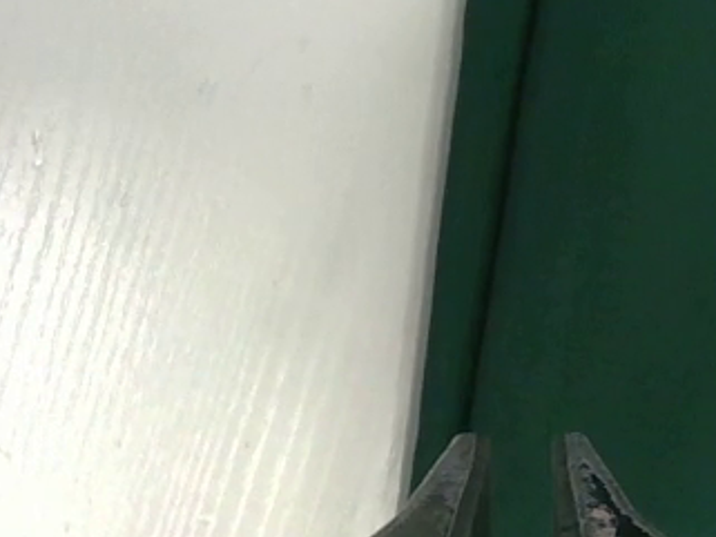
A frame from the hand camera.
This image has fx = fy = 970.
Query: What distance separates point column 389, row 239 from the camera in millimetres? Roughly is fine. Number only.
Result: 236
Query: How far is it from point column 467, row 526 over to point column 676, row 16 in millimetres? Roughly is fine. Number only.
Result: 173
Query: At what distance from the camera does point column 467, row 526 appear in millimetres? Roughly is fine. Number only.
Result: 107
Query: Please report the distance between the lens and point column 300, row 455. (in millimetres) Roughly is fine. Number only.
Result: 236
